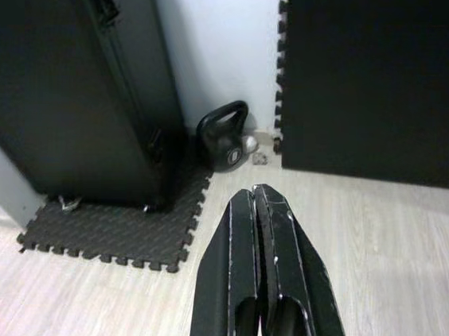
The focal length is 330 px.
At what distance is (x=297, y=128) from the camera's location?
3.378 feet

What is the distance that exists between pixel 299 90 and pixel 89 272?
822 mm

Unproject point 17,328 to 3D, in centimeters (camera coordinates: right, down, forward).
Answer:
(-55.6, 43.3, 88.8)

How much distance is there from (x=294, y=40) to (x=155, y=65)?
386mm

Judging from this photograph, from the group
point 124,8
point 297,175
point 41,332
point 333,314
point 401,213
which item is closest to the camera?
point 333,314

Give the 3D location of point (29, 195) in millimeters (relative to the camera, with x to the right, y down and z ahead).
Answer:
(-654, 93, 1097)

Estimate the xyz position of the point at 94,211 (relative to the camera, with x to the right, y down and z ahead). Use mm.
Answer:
(-443, 149, 1113)

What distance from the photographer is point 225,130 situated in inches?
43.45

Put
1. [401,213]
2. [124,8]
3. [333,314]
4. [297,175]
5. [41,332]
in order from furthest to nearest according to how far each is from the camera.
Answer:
[297,175] > [401,213] > [41,332] > [124,8] > [333,314]

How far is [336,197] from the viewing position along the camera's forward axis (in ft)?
3.492

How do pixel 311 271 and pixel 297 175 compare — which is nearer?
pixel 311 271

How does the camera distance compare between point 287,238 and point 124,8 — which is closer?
point 287,238

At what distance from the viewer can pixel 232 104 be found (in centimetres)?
106.9

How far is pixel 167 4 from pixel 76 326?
93.0 centimetres

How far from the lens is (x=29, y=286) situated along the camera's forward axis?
969 mm

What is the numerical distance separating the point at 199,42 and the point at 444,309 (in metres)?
0.993

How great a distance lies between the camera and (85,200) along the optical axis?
3.690 feet

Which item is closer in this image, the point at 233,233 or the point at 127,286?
the point at 233,233

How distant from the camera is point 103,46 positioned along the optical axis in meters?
0.667

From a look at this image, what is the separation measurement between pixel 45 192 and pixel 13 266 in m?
0.246

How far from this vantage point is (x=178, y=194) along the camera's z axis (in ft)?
3.723

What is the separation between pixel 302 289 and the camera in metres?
0.067

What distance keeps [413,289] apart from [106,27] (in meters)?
0.970
